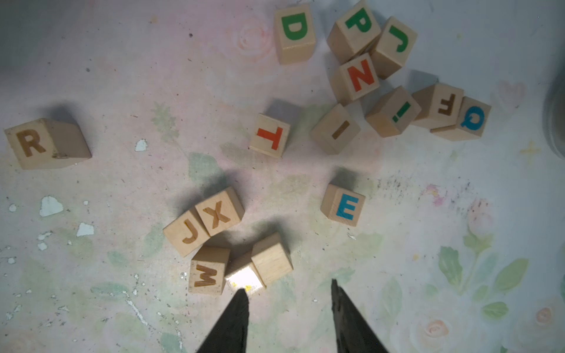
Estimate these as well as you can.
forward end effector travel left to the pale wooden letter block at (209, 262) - 65 millimeters
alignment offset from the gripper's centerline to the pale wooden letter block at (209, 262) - Left: 72 millimeters, down: 53 millimeters
